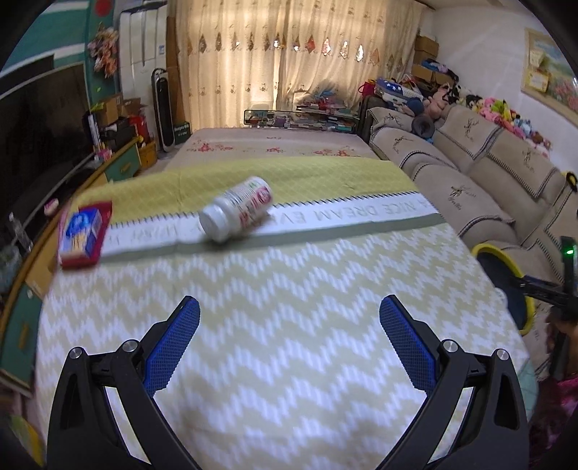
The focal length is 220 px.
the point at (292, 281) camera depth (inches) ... 9
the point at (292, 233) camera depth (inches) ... 10
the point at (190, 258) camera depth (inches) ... 9
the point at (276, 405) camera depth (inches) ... 5
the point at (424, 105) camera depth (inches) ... 67
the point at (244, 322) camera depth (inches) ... 7
